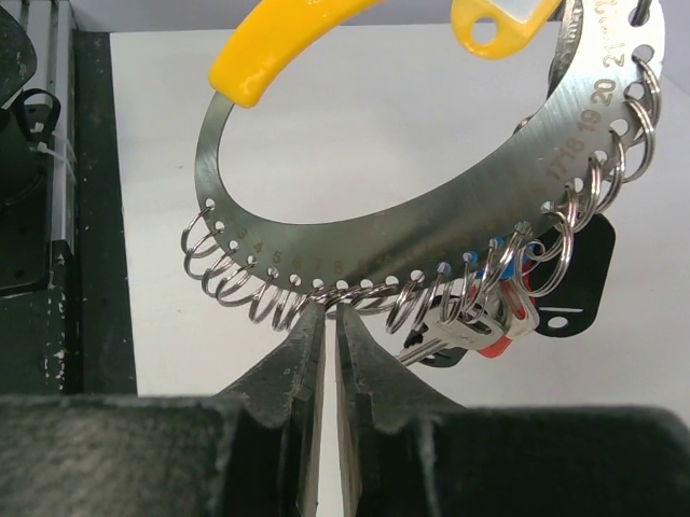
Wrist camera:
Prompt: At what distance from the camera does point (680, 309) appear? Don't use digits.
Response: Three hundred eighty-nine millimetres

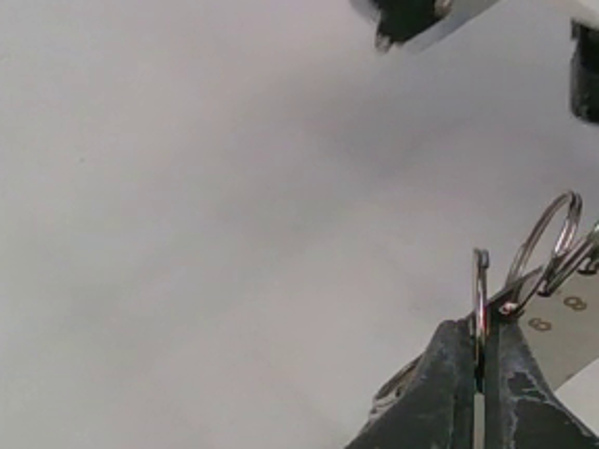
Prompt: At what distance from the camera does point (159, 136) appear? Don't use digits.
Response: Four hundred thirty-two millimetres

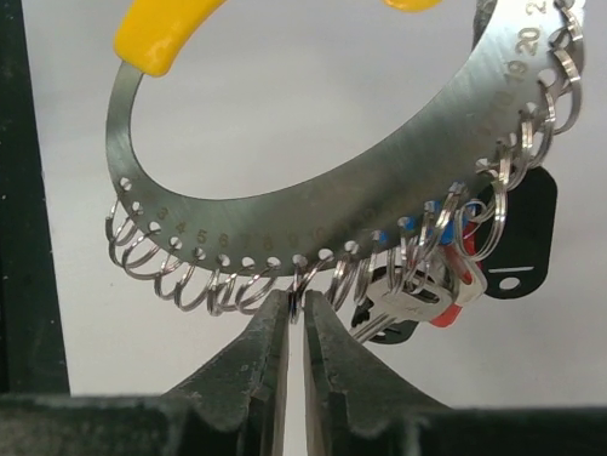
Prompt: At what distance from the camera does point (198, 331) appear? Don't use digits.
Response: Three hundred seven millimetres

